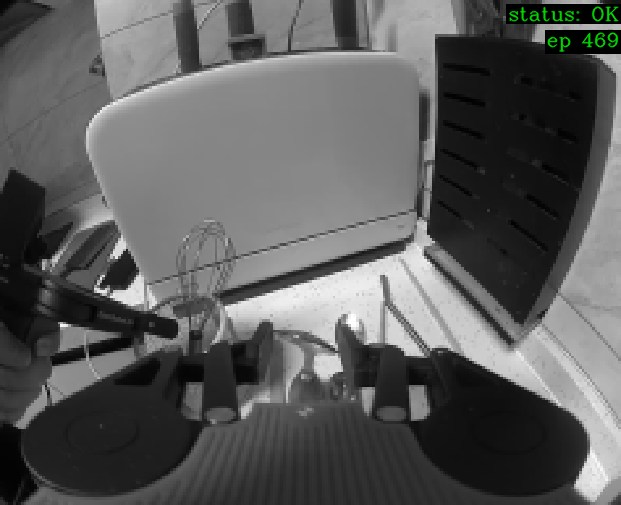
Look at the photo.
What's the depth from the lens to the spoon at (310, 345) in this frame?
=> The depth is 313 mm.
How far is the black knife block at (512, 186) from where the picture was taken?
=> I'd say 182 mm.
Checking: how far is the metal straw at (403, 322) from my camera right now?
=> About 314 mm from the camera.
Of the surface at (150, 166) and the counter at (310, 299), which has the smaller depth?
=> The surface at (150, 166) is closest.
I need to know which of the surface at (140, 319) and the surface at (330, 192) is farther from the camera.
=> The more distant is the surface at (330, 192).
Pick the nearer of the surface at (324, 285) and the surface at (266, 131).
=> The surface at (266, 131) sits closer.
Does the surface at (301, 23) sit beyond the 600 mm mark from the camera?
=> no
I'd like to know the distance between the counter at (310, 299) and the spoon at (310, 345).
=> Straight line: 72 mm.
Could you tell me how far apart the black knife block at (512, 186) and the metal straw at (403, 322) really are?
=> Roughly 192 mm.
